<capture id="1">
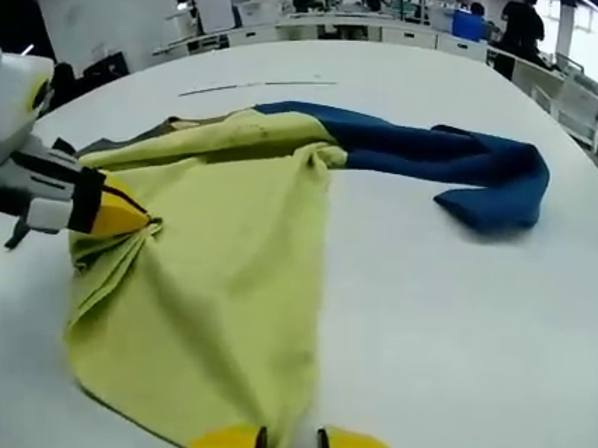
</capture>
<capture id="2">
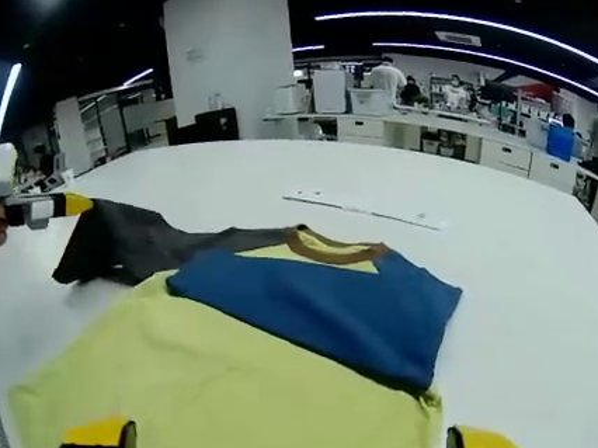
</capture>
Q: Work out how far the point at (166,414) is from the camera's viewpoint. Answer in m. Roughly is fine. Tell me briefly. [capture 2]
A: Close to 0.17 meters.
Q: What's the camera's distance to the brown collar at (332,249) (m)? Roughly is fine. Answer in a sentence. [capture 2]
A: It's 0.38 meters away.
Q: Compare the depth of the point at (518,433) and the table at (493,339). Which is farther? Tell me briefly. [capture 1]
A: The table at (493,339).
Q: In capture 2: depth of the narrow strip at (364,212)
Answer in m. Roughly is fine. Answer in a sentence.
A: That's 0.49 meters.
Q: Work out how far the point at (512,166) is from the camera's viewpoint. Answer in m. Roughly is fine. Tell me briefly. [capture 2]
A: Somewhere near 1.74 meters.
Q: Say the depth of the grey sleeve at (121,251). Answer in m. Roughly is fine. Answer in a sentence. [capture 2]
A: It's roughly 0.37 meters from the lens.
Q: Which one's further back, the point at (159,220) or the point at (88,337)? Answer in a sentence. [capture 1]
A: The point at (159,220), it's more distant.
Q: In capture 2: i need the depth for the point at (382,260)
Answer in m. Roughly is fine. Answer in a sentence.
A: The camera is 0.34 meters from the point at (382,260).
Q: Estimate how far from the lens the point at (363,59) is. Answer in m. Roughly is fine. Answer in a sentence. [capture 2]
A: The point at (363,59) sits about 5.73 meters away.
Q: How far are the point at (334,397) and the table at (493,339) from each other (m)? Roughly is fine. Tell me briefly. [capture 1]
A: Approximately 0.09 meters.
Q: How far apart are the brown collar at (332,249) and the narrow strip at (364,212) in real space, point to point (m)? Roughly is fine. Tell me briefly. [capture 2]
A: Roughly 0.14 meters.
